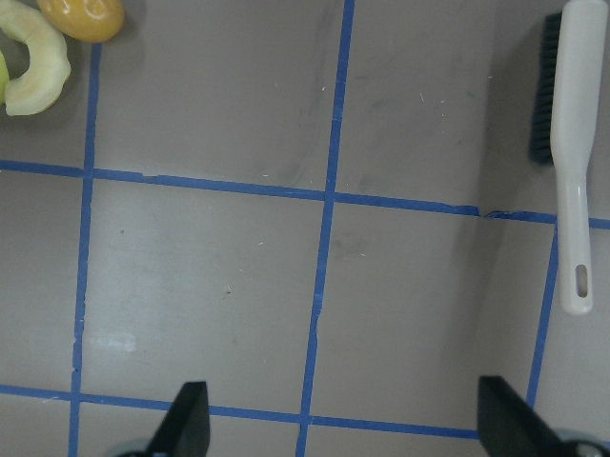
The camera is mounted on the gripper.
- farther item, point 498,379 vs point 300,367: point 300,367
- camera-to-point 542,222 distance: 45.1 centimeters
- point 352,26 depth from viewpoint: 43.0 centimeters
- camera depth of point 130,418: 47.4 centimeters
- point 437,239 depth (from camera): 45.3 centimeters
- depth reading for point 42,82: 40.7 centimeters
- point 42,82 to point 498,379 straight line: 44.4 centimeters
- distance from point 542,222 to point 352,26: 27.5 centimeters
